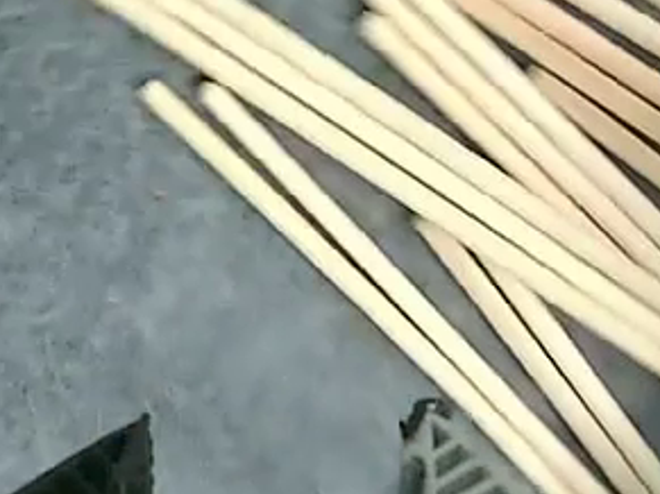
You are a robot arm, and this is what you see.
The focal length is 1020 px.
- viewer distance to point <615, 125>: 234 mm
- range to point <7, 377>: 226 mm
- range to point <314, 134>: 224 mm
